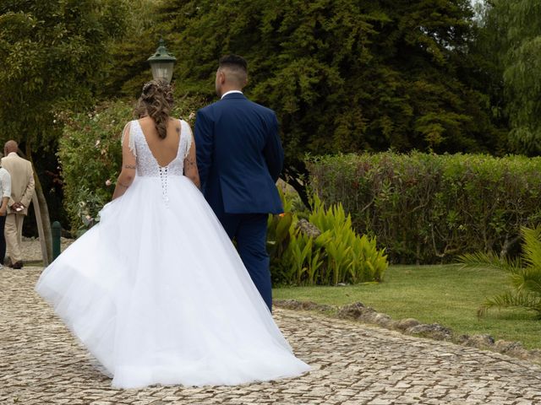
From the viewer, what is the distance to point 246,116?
757 centimetres

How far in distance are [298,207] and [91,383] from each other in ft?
34.4

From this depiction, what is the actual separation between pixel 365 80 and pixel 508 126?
19.5 feet

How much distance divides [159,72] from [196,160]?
992cm

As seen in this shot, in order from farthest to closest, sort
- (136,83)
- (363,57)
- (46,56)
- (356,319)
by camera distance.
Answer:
(136,83) > (363,57) > (46,56) > (356,319)

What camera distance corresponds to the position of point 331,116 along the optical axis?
1144 inches

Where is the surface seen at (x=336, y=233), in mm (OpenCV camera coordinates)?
(876, 408, 13734)

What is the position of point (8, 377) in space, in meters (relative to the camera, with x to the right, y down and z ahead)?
(-1.73, 1.15, 6.84)

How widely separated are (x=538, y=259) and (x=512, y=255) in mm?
7681

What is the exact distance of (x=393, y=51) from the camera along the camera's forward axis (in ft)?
98.1

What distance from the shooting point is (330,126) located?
2911 cm

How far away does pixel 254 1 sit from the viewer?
30.1 metres

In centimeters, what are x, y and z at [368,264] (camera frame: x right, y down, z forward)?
(129, 82, 1379)

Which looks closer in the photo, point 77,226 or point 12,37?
point 77,226

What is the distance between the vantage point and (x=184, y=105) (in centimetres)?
1892

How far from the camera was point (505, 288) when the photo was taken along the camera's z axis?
1310 cm

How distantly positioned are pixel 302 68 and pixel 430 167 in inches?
474

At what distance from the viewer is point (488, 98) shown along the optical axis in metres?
30.4

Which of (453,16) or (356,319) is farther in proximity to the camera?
(453,16)

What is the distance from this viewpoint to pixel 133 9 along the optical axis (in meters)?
32.9

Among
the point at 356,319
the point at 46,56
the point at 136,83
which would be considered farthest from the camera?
the point at 136,83

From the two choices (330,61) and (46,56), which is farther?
(330,61)

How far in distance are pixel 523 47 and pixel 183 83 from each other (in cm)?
1010
